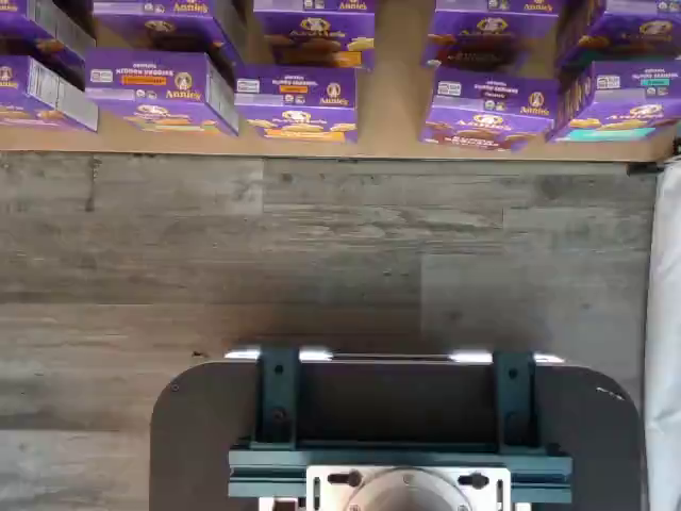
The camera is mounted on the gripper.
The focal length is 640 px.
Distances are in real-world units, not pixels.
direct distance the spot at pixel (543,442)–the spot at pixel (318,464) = 22.4 centimetres
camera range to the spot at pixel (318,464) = 59.3 centimetres
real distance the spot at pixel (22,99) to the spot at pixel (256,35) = 31.8 centimetres
